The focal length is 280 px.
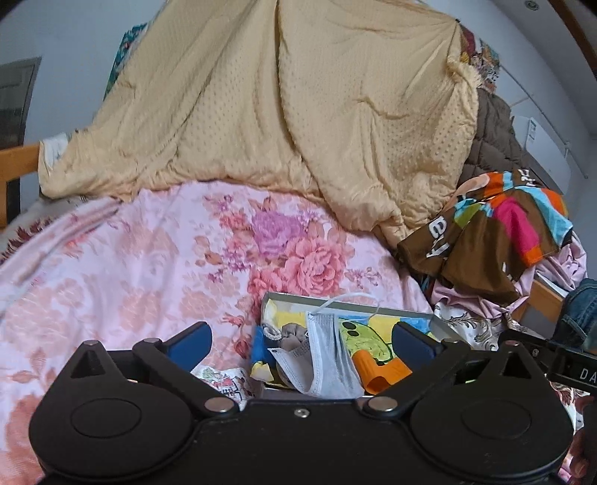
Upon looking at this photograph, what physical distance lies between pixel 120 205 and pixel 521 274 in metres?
0.887

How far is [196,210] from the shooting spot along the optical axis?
0.537m

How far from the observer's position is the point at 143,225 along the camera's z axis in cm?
43.8

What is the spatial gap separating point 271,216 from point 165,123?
1.390 ft

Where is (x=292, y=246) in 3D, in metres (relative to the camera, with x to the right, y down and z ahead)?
(-0.021, -0.023, 0.592)

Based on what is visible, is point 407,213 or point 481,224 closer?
point 481,224

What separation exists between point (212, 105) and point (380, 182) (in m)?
0.533

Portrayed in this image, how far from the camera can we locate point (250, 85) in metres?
0.713

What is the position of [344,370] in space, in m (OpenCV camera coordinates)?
(0.041, 0.109, 0.252)

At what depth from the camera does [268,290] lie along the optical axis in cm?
51.7

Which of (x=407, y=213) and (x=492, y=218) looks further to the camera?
(x=407, y=213)

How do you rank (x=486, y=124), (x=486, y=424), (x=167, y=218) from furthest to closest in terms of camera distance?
(x=486, y=124), (x=167, y=218), (x=486, y=424)

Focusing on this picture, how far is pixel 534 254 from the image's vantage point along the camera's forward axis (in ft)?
1.536

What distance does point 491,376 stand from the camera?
0.063m

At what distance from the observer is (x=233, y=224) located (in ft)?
1.827

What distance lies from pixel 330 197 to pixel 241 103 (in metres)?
0.382

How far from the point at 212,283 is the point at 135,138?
0.513m

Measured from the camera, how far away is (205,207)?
55.2cm

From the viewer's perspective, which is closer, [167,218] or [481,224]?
[167,218]

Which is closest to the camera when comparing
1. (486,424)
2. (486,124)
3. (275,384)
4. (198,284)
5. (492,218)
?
(486,424)

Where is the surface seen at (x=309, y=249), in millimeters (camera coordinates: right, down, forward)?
(17, -16, 606)

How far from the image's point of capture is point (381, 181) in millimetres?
809

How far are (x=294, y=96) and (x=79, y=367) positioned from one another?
87.2 cm
